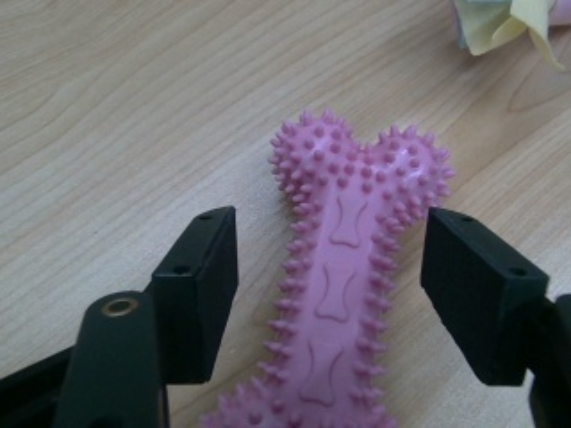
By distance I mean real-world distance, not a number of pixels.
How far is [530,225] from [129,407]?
140 millimetres

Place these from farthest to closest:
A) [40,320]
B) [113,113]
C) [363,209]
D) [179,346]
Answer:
1. [113,113]
2. [40,320]
3. [363,209]
4. [179,346]

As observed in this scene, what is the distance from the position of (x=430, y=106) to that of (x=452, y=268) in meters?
0.092

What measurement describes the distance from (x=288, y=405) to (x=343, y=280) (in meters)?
0.036

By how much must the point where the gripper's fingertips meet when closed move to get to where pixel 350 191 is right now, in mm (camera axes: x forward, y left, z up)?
(1, -6, 13)

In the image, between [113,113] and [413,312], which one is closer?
[413,312]

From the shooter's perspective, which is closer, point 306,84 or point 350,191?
point 350,191

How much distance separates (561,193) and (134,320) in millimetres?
149

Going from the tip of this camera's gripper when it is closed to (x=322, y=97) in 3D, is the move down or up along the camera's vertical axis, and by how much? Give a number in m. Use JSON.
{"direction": "up", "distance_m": 0.055}

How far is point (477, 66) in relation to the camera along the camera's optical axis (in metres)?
0.160

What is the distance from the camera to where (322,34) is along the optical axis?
0.557 feet

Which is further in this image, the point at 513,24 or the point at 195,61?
the point at 195,61

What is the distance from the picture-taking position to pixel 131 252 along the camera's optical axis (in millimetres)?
140

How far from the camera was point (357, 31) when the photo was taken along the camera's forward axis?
170 millimetres

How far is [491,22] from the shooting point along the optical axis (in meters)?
0.130

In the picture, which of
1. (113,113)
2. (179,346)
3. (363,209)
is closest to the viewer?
(179,346)

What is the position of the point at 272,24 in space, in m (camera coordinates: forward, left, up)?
(0.173, 0.006, 0.086)

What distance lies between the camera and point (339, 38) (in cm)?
16.9

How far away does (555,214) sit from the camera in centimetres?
13.7

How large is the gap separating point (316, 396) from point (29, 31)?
19.9 cm

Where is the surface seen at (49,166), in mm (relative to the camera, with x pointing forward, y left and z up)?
(154, 94, 19)

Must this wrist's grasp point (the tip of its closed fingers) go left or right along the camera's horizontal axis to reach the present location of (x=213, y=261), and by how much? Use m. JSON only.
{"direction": "left", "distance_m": 0.028}

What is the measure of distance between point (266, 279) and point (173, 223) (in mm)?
40

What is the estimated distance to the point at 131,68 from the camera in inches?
6.63

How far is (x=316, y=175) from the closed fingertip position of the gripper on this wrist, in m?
0.019

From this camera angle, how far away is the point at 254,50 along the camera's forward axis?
0.169 meters

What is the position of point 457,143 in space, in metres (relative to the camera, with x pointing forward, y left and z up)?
(0.148, -0.067, 0.027)
